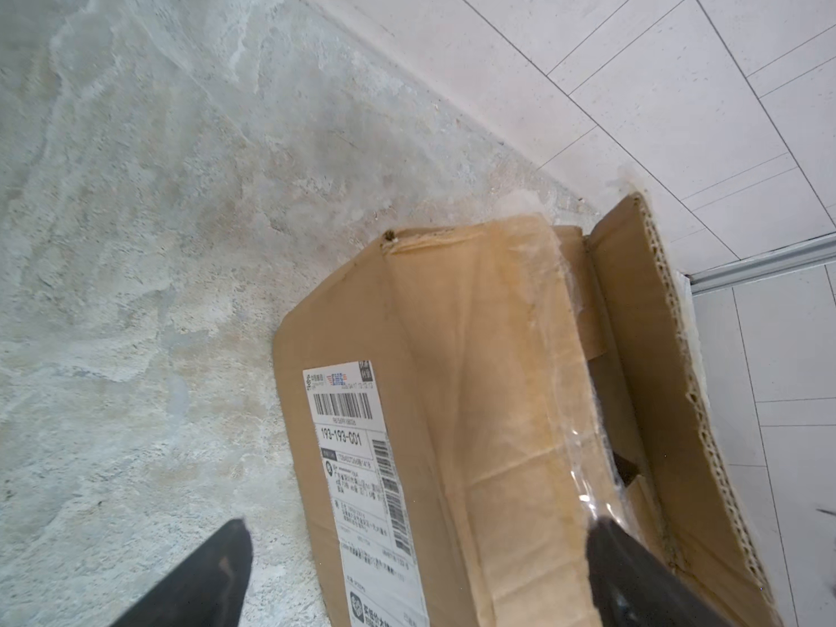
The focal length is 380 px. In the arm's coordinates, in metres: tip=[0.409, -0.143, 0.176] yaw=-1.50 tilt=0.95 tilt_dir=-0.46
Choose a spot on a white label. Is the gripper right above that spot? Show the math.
White label: at (385, 596)
Going straight down, the gripper lands at: (250, 492)
Gap right in the image ≈ 0.039 m
Gap up in the image ≈ -0.035 m
Image right, in the arm's axes = (cos(yaw), sin(yaw)) = (cos(-1.50), sin(-1.50)) = (0.071, -0.997)
Image up, in the arm's axes = (-sin(yaw), cos(yaw)) = (0.997, 0.071)
Move = gap right · image right + gap up · image up = 0.039 · (0.071, -0.997) + (-0.035) · (0.997, 0.071) = (-0.032, -0.041) m
Target = tip + move = (0.409, -0.143) + (-0.032, -0.041) = (0.377, -0.184) m
Length of the move = √((-0.032)² + (-0.041)²) = 0.052 m
Lined up (within 0.02 m)? 0.052 ≥ 0.02, so no
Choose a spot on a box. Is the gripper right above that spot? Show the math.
Box: at (483, 363)
Going straight down, the gripper lands at: (250, 492)
Gap right in the image ≈ 0.029 m
Gap up in the image ≈ 0.046 m
Image right, in the arm's axes = (cos(yaw), sin(yaw)) = (cos(-1.50), sin(-1.50)) = (0.071, -0.997)
Image up, in the arm's axes = (-sin(yaw), cos(yaw)) = (0.997, 0.071)
Move = gap right · image right + gap up · image up = 0.029 · (0.071, -0.997) + 0.046 · (0.997, 0.071) = (0.048, -0.026) m
Target = tip + move = (0.409, -0.143) + (0.048, -0.026) = (0.457, -0.169) m
Length of the move = √(0.048² + (-0.026)²) = 0.055 m
Lined up (within 0.02 m)? 0.055 ≥ 0.02, so no
